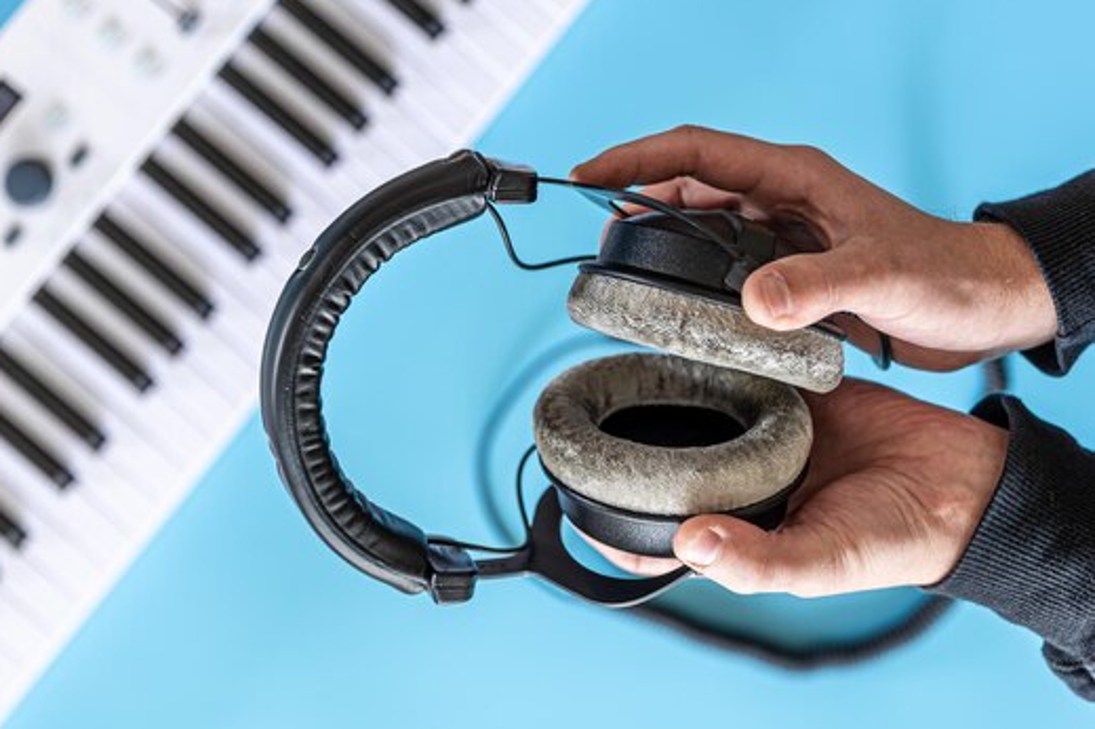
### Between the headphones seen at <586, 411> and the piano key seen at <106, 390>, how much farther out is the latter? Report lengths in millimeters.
278 millimeters

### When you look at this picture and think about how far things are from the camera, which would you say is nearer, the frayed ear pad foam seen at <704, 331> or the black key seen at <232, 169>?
the frayed ear pad foam

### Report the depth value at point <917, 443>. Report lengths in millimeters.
940 millimeters

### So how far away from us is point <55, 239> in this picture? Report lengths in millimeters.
1081 millimeters

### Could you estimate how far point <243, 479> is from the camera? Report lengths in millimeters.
1207 millimeters

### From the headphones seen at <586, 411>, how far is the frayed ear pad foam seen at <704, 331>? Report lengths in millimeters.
74 millimeters

